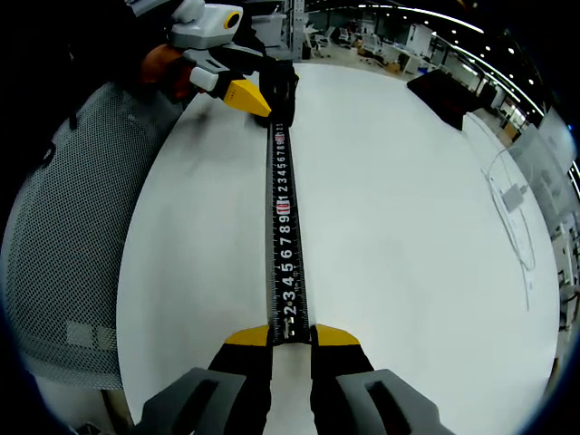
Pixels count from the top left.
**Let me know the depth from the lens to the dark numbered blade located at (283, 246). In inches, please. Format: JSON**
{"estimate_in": 5.0}

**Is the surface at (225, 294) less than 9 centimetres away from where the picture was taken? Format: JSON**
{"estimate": false}

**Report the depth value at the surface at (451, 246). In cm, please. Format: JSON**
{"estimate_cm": 15.7}

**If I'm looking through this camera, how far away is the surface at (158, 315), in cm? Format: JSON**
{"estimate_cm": 12.2}

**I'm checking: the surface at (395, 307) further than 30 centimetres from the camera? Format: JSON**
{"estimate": false}

